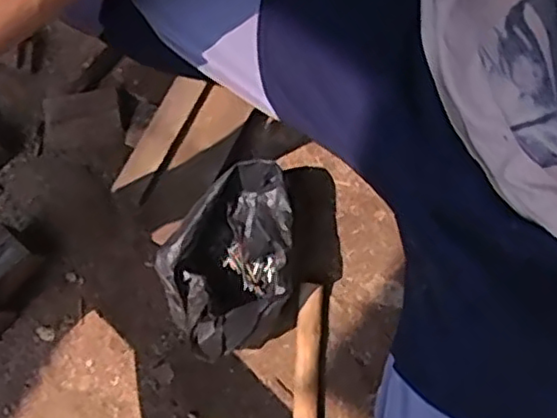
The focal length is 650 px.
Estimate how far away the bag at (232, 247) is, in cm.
77.2
